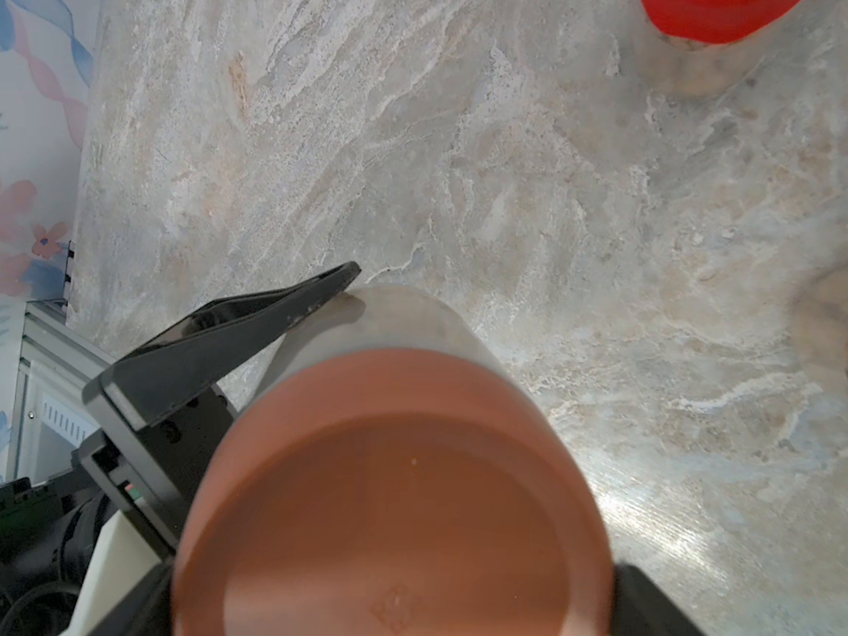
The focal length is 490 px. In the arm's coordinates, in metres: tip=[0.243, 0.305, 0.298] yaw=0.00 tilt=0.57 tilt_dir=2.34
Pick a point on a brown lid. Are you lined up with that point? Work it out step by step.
Brown lid: pixel (394, 579)
Where the gripper would land: (408, 590)
Error right in the picture ~ 0.001 m
Error up in the picture ~ 0.007 m
Picture right, in the arm's axes = (cos(yaw), sin(yaw)) = (cos(0.00), sin(0.00)) = (1.000, 0.000)
Picture up, in the arm's axes = (-sin(yaw), cos(yaw)) = (0.000, 1.000)
Move = error right * picture right + error up * picture up = 0.001 * (1.000, 0.000) + 0.007 * (0.000, 1.000) = (0.001, 0.007) m
New position = tip + move = (0.243, 0.305) + (0.001, 0.007) = (0.244, 0.312) m
Length of the move = sqrt(0.001**2 + 0.007**2) = 0.007 m
Lined up (within 0.02 m)? 0.007 < 0.02, so yes
